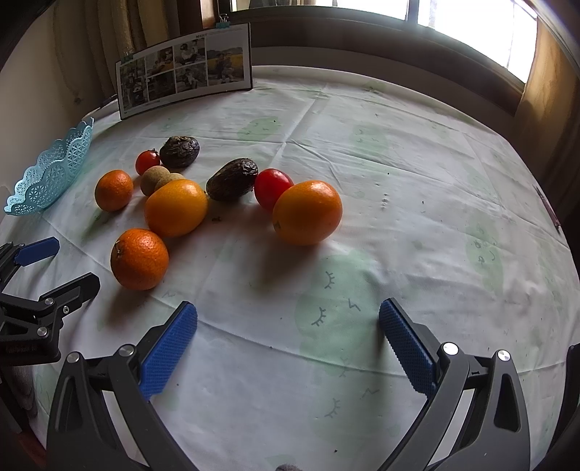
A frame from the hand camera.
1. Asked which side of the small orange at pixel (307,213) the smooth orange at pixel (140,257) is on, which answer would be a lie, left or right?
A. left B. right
B. right
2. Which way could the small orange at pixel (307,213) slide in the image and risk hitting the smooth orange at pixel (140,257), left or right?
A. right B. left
B. left
